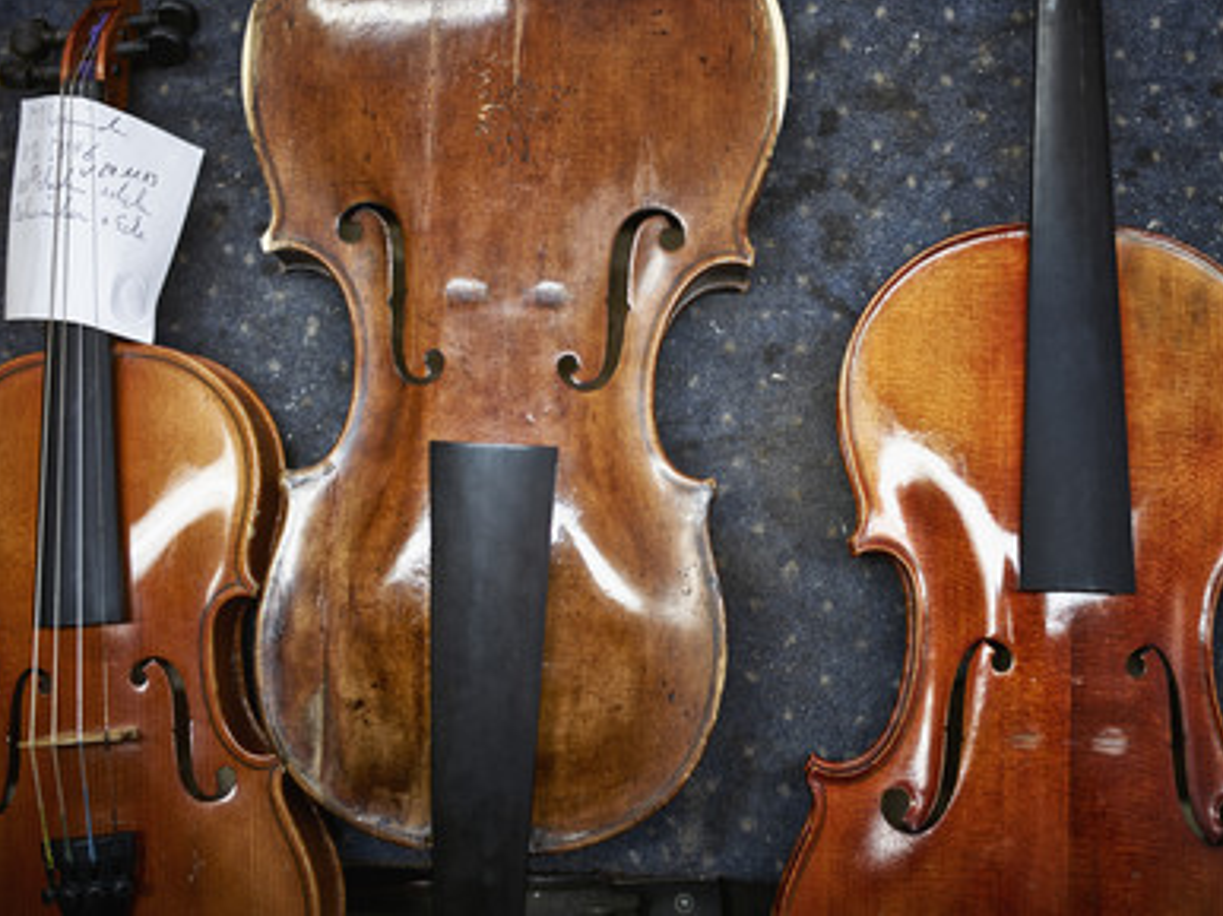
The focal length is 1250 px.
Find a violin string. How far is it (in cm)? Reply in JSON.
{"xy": [80, 426], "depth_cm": 50.1}
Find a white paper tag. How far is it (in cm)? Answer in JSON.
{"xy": [93, 217], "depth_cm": 54.4}
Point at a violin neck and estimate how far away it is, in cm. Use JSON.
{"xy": [1072, 290], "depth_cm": 47.0}
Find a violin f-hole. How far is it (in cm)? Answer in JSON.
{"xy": [1177, 746], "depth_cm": 45.0}
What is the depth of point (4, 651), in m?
0.491
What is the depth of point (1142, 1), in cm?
59.7
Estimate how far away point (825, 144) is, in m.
0.583
